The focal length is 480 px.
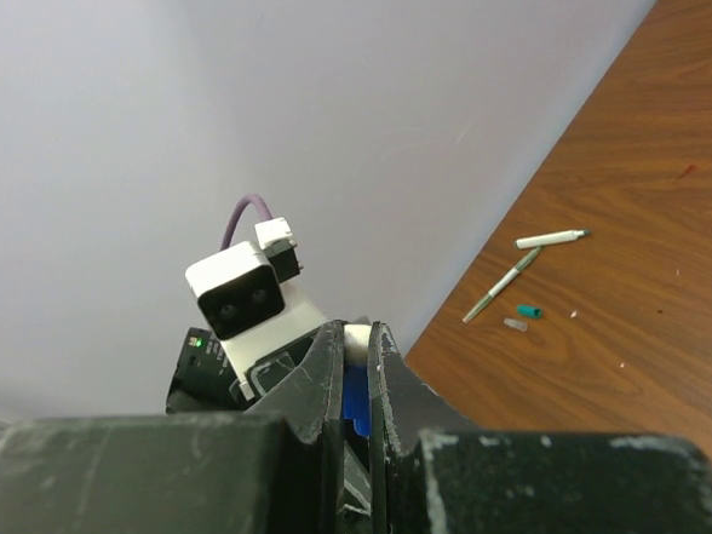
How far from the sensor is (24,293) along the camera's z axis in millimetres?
602

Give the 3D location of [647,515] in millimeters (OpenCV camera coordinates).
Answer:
(19, 16, 29)

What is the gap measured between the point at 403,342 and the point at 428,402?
0.680 m

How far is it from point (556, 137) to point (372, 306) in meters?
0.381

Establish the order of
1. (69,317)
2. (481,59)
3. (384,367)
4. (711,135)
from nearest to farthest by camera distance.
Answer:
(384,367)
(711,135)
(69,317)
(481,59)

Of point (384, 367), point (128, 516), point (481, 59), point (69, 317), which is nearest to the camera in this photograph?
point (128, 516)

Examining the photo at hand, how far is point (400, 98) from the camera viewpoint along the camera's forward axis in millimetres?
661

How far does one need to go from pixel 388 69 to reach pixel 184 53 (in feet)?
0.850

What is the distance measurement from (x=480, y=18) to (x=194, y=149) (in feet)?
1.404

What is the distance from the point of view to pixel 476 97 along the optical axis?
690mm

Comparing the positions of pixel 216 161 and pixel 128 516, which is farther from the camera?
pixel 216 161

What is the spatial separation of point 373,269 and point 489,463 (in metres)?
0.689

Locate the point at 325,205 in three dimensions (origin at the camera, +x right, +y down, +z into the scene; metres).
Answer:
(-0.043, -0.087, 0.673)

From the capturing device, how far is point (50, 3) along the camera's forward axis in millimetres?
527

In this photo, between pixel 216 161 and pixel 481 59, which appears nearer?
pixel 216 161

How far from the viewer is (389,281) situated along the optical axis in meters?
0.733

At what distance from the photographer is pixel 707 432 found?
356 millimetres

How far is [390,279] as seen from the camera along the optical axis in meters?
0.733

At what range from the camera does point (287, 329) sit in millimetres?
264

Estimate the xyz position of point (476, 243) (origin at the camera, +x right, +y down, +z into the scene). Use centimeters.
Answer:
(18.7, -3.6, 73.8)

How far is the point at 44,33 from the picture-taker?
53.4cm

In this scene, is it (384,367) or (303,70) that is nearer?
(384,367)

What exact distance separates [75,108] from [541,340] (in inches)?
23.81
